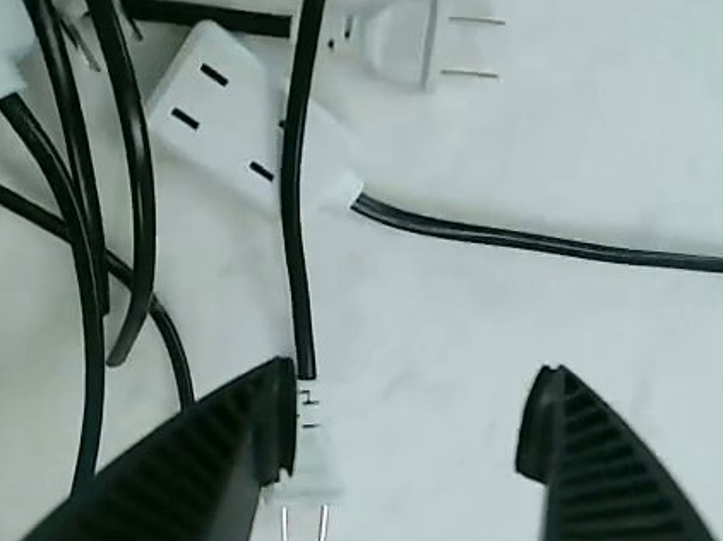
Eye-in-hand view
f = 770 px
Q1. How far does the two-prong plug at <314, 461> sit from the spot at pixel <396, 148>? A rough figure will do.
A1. about 9 cm

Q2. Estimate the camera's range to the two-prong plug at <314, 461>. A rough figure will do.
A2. about 23 cm

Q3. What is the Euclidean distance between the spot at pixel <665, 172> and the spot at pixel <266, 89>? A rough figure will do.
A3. about 11 cm

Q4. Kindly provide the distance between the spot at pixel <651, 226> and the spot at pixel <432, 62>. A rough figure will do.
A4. about 8 cm

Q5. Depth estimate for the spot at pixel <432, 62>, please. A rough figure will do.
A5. about 20 cm

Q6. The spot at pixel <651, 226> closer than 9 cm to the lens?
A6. no

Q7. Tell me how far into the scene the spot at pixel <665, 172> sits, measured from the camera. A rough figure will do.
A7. about 21 cm

